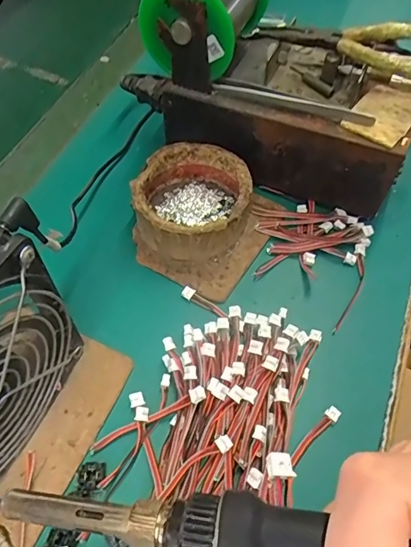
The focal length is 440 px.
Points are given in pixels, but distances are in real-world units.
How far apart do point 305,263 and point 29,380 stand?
203 millimetres

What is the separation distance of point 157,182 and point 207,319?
0.120 m

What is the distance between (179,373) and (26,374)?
89 millimetres

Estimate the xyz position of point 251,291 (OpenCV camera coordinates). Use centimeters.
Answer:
(3.2, 1.3, 31.5)

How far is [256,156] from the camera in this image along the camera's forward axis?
0.341 m

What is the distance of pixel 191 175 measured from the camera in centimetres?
36.1

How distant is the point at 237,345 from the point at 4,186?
9.35 inches

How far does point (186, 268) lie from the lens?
0.320 m

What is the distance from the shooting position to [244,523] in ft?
0.380

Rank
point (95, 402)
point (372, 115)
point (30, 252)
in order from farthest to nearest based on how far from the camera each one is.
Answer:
point (372, 115)
point (95, 402)
point (30, 252)

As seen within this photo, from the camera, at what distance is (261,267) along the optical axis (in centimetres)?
32.0

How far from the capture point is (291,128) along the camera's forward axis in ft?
1.016

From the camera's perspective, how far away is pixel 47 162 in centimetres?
37.7

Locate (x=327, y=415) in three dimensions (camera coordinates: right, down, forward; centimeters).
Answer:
(7.2, 8.4, 26.4)

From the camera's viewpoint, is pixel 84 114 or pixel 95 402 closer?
pixel 95 402

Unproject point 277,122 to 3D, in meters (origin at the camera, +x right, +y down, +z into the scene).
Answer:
(0.050, -0.105, 0.310)

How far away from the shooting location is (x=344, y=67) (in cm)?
31.9

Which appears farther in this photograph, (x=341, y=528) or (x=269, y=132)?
(x=269, y=132)

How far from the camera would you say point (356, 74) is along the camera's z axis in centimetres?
31.5

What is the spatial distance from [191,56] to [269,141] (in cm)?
8.0

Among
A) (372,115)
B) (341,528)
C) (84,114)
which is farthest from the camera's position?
(84,114)

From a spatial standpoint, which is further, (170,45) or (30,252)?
(170,45)

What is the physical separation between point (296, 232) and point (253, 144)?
7.3 cm
